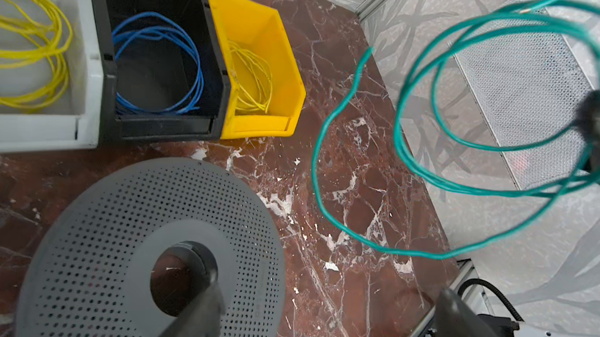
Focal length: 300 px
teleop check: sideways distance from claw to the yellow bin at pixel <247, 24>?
Close to 116 mm to the left.
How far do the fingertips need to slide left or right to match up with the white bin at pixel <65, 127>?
Maybe 220 mm to the left.
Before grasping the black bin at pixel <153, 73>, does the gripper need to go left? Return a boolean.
True
